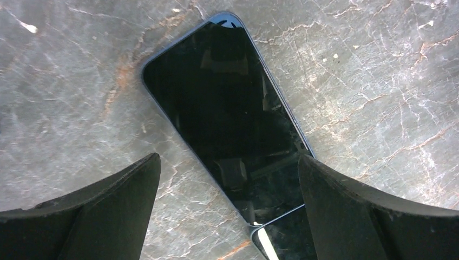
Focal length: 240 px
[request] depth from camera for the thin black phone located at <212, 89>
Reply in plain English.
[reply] In this image, the depth of the thin black phone located at <212, 89> is roughly 15.0 centimetres.
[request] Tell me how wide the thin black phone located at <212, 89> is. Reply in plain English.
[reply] The true width of the thin black phone located at <212, 89> is 7.2 centimetres.
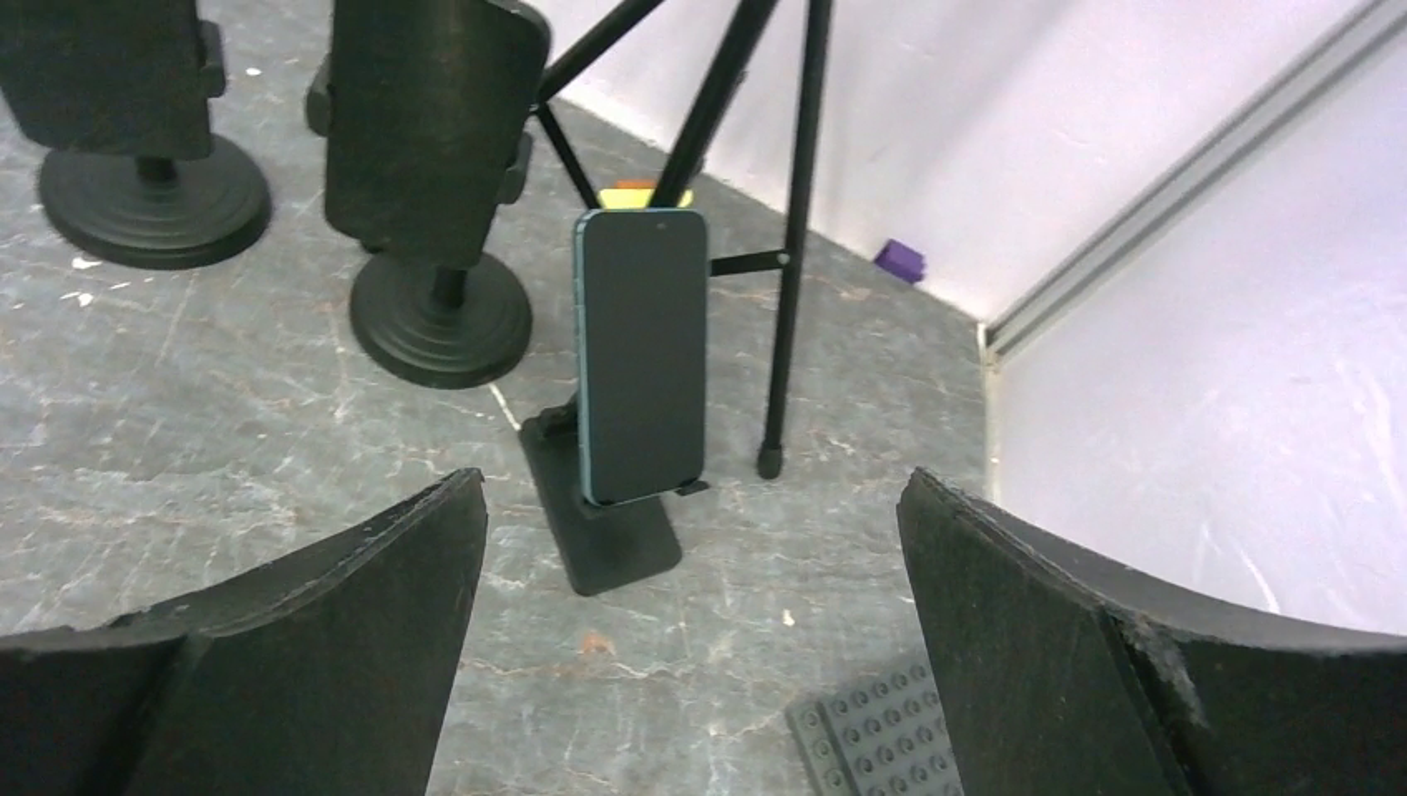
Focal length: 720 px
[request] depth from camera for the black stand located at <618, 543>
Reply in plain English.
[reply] In this image, the depth of the black stand located at <618, 543> is roughly 42.4 centimetres.
